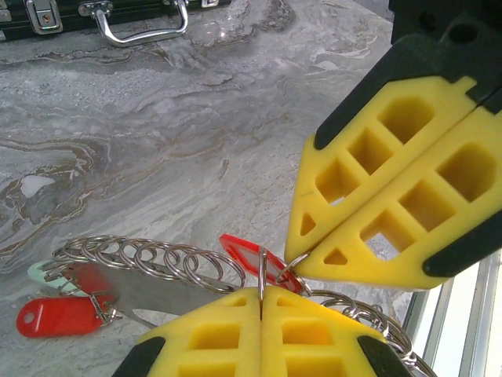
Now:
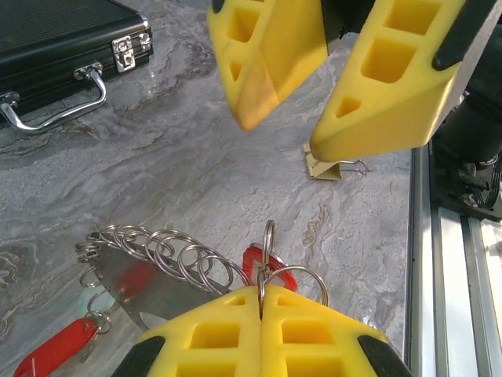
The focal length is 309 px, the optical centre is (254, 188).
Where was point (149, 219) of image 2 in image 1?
[208, 150]
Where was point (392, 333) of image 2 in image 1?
[398, 305]
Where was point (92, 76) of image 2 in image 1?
[178, 4]
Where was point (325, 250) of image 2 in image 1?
hidden
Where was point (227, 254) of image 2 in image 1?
[271, 200]
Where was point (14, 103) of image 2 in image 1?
[108, 12]
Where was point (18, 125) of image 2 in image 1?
[107, 34]
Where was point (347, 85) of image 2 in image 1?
moved
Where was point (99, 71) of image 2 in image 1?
[186, 1]
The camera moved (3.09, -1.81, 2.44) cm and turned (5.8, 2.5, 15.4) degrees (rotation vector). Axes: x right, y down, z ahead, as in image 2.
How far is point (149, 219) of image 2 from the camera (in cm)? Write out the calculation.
Same point in image 1: (208, 150)
Lens distortion: small
Corrected for the turn = (208, 150) rotated by (-5.8, -2.5, -15.4) degrees = (190, 196)
Shift in x = 190 - 149 = 41 px
Pixels from centre = 190 - 254 = -64 px
Depth = (focal length * move right - pixels from centre * move ahead) / shift = (309 * 3.09 - (-64) * 2.44) / 41 = (954.81 - (-156.16)) / 41 = 1110.97 / 41 = 27.1 cm
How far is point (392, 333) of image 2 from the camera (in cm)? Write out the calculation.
Same point in image 1: (398, 305)
Lens distortion: small
Corrected for the turn = (398, 305) rotated by (-5.8, -2.5, -15.4) degrees = (417, 297)
Shift in y = 297 - 333 = -36 px
Pixels from centre = 297 - 188 = 109 px
Depth = (focal length * move down - pixels from centre * move ahead) / shift = (309 * (-1.81) - 109 * 2.44) / (-36) = (-559.29 - 265.96) / (-36) = -825.25 / (-36) = 22.9 cm
